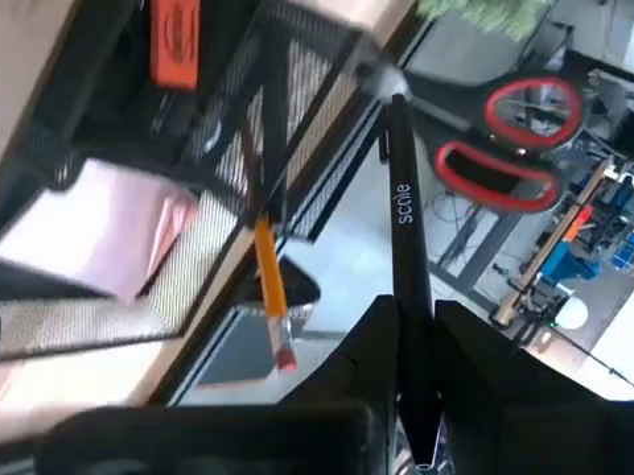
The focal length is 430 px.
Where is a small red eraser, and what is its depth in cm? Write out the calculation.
Pixel: (176, 31)
Edges: (151, 45), (198, 45)
Span in pixels = 198 - 151 = 47 px
True span ~ 2.0 cm
Distance = focal length * true span / span in pixels = 430 * 2.0 / 47 = 18.3 cm
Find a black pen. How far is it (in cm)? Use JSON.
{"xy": [403, 238], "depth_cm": 11.9}
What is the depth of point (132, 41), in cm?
19.9
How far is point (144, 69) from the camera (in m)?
0.21
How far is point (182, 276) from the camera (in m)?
0.32
